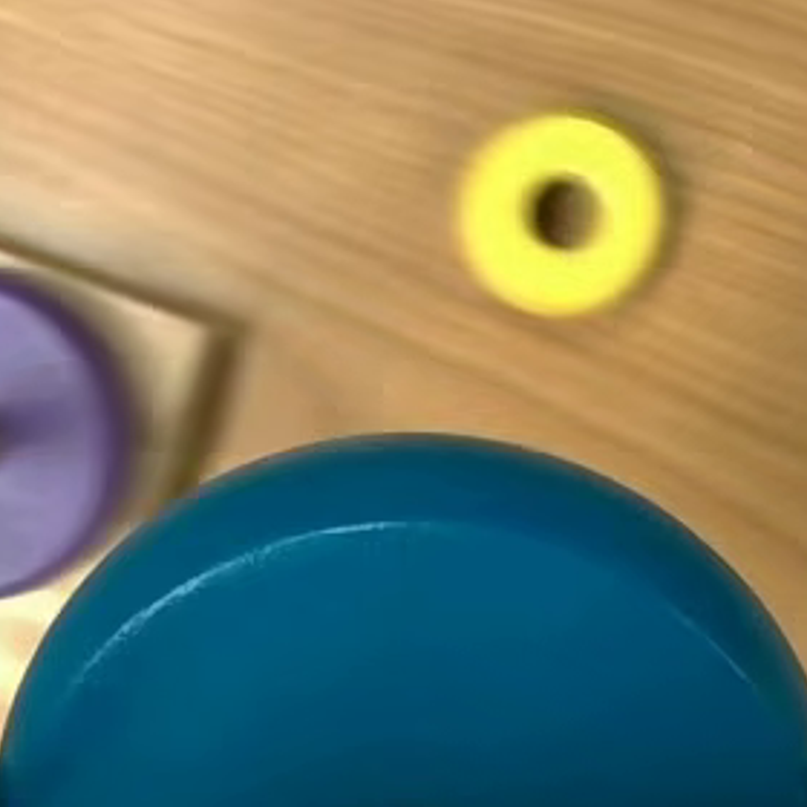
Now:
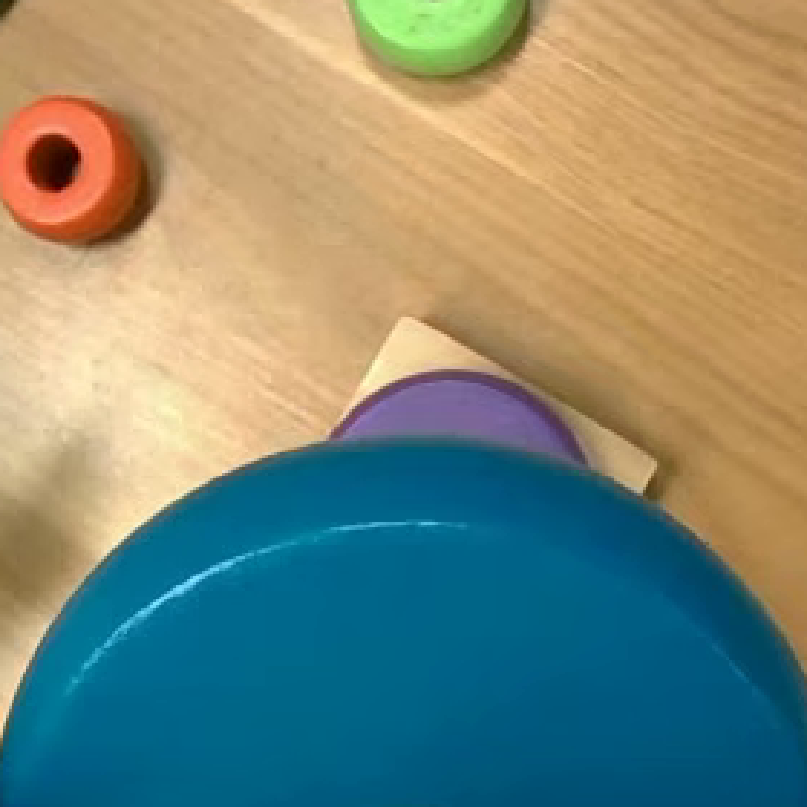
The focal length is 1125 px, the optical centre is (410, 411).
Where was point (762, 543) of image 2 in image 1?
[361, 395]
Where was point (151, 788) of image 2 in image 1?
moved
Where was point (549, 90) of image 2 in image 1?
out of view
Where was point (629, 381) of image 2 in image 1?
[176, 239]
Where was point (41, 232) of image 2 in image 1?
out of view
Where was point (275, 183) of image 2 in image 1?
out of view
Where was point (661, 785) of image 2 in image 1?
moved
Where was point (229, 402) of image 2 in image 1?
out of view
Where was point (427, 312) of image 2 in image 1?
out of view
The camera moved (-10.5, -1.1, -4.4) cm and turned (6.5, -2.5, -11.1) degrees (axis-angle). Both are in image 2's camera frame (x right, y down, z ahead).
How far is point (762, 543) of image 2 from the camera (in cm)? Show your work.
In image 1: (361, 395)
Lens distortion: small
Without the rotation = (361, 395) rotated by (-6.5, 2.5, 11.1) degrees = (401, 518)
Parallax in x = 401 - 762 = -361 px
Pixels from centre = 401 - 410 = -9 px
Depth = (focal length × move right - pixels from centre × move ahead) / parallax = (1125 × (-10.5) - (-9) × (-4.4)) / (-361) = (-11812.5 - 39.6) / (-361) = -11852.1 / (-361) = 32.8 cm
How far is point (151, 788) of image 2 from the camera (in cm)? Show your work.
In image 1: it moved, so can't triangulate
Depth by eye ≈ 8.3 cm
